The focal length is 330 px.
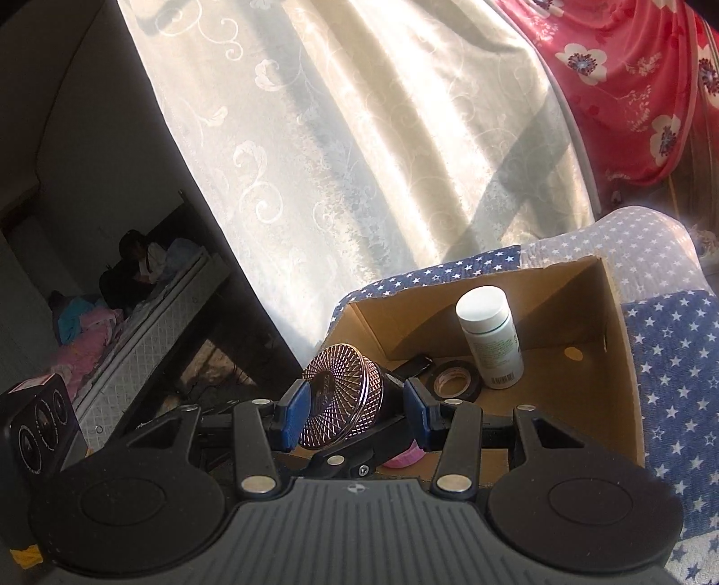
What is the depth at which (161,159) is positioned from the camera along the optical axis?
1922 mm

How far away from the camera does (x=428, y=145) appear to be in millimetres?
844

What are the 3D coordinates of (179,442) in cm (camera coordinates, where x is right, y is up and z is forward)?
(-4.2, -3.2, 6.6)

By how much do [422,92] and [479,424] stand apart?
0.949 metres

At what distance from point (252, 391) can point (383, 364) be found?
3.953 ft

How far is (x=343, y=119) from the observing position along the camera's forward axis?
0.617m

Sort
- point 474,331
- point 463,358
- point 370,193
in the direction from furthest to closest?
point 370,193
point 463,358
point 474,331

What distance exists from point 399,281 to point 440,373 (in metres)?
0.271

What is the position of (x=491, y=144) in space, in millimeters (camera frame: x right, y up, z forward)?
(423, 502, 901)

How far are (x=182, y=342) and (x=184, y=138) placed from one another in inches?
71.29

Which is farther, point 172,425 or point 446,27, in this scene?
point 446,27

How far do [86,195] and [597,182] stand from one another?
372.8cm

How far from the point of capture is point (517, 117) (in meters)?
0.829

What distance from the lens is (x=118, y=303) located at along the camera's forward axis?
1.984 metres

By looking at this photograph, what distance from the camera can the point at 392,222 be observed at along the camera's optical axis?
2.435 ft

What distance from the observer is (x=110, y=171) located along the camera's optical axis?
2.046 meters

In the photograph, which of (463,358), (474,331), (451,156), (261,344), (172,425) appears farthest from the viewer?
(261,344)

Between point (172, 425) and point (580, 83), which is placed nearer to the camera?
point (172, 425)

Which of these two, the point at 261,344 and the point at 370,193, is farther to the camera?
the point at 261,344

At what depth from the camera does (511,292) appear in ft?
1.052

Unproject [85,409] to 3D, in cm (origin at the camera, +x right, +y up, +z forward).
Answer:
(-137.7, -52.7, 122.4)

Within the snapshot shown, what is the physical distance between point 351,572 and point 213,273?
2.332 metres

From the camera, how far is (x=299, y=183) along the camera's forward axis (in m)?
0.575
